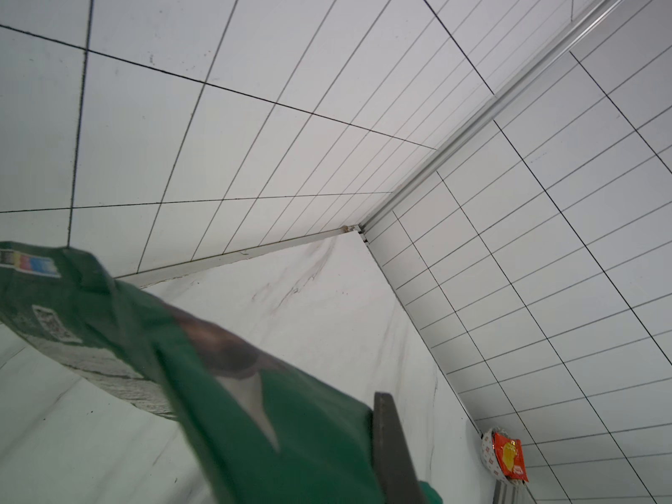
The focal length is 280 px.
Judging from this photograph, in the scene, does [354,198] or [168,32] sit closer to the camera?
[168,32]

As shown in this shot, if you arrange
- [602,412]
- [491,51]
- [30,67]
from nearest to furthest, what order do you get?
[30,67], [491,51], [602,412]

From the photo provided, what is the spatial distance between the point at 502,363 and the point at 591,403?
187mm

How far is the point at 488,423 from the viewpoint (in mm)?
758

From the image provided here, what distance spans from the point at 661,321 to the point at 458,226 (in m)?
0.420

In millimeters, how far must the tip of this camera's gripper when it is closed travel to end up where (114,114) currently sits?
253

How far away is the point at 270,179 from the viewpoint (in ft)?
1.384

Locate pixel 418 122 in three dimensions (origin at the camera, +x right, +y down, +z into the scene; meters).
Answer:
(0.156, -0.227, 0.522)

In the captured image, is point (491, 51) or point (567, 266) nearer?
point (491, 51)

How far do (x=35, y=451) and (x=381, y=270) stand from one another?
73.2 centimetres

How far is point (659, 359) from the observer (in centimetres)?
52.4

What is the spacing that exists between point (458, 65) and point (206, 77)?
39.0cm

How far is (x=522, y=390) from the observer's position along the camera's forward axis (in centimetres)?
69.0

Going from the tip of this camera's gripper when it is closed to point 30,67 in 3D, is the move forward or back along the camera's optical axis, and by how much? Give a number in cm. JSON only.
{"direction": "forward", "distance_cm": 7.5}

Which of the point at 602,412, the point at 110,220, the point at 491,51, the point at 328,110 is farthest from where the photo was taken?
the point at 602,412

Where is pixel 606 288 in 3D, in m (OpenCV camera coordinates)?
(0.563, 0.071, 0.555)

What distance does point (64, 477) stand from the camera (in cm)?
28.6

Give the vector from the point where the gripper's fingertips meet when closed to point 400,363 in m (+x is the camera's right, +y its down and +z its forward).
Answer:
(0.153, 0.201, 0.578)

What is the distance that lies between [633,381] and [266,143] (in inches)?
32.47

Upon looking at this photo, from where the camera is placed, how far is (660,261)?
0.500 meters

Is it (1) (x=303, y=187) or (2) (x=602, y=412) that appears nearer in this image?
(1) (x=303, y=187)

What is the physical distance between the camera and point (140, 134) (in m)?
0.242

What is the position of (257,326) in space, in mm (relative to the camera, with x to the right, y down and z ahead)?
(-131, 119, 487)

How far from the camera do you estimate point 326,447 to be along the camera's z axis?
0.070 metres

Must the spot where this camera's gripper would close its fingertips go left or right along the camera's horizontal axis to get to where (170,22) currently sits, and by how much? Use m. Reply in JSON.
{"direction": "left", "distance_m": 0.112}

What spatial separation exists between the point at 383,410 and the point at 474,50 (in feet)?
1.701

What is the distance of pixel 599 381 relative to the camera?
1.933 feet
